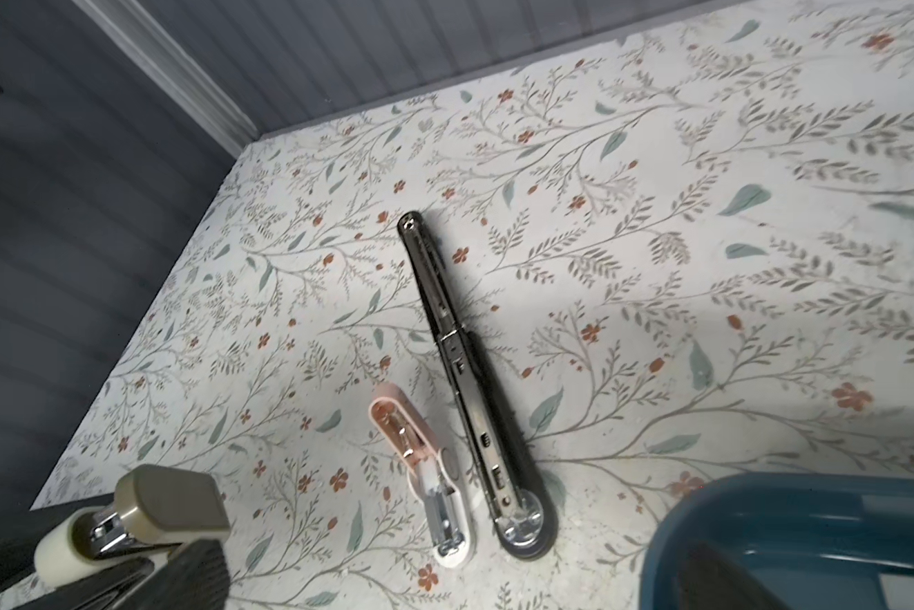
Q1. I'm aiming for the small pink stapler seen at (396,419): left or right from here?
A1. left

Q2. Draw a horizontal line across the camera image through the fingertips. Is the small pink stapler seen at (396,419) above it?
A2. yes

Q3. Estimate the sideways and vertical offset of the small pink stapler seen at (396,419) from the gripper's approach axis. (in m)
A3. left 0.03, then down 0.11

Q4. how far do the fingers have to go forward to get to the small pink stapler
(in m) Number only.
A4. 0.18

